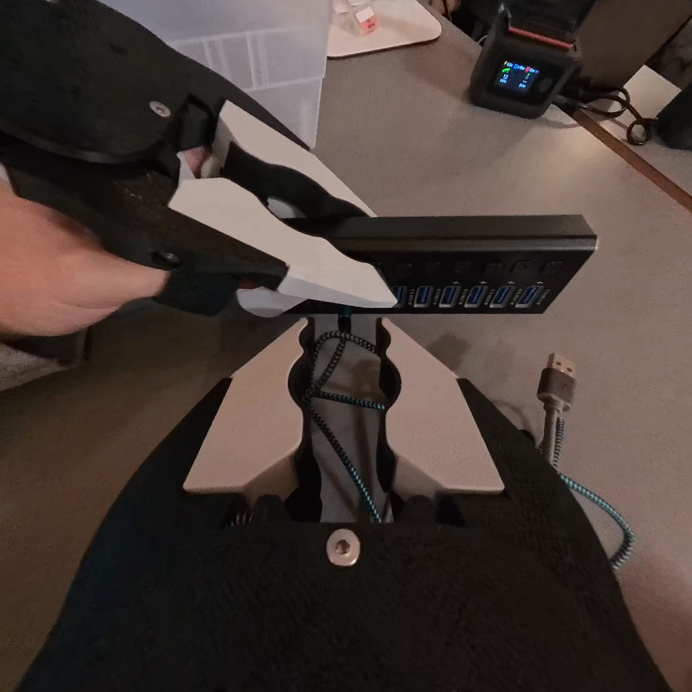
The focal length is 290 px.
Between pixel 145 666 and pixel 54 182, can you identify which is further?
pixel 54 182

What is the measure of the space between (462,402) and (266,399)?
0.190ft

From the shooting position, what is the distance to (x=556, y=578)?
0.050 meters

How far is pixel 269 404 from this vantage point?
8.5 cm

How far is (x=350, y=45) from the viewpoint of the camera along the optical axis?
0.293m

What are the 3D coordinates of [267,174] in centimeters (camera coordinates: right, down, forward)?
(-3.3, -7.3, 12.3)

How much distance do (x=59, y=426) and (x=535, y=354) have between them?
0.277 m

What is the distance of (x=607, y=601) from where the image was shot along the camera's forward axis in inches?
1.85

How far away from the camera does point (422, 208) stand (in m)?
0.229

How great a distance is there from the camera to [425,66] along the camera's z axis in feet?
0.989

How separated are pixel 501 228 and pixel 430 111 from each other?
224 mm

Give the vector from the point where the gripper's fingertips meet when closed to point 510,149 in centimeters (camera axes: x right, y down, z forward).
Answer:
(15.2, -16.7, 11.4)

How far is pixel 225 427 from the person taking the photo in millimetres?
78

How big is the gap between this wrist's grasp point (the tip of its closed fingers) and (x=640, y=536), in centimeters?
19.9

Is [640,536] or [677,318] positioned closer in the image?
[640,536]

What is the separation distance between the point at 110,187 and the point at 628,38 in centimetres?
51.7

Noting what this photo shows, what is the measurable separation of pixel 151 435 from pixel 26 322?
2.83 inches

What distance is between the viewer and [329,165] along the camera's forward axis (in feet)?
0.771

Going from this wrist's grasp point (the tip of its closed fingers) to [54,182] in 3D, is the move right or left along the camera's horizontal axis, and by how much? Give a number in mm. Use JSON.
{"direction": "left", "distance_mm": 74}

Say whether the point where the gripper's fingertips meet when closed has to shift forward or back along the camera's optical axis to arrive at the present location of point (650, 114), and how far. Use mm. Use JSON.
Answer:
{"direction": "forward", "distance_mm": 160}

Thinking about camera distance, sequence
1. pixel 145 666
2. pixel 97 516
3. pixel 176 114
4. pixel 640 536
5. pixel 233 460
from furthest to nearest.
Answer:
pixel 640 536, pixel 97 516, pixel 176 114, pixel 233 460, pixel 145 666

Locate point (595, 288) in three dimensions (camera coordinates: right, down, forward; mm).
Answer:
(188, -43, 218)

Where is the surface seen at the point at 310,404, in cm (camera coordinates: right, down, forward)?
(-2.0, 3.3, 16.6)

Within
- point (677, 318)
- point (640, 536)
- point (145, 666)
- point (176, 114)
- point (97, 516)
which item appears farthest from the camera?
point (677, 318)

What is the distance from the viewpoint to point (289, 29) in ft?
0.526

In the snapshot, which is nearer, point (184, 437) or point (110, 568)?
point (110, 568)

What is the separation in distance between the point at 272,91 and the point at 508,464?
0.238 metres
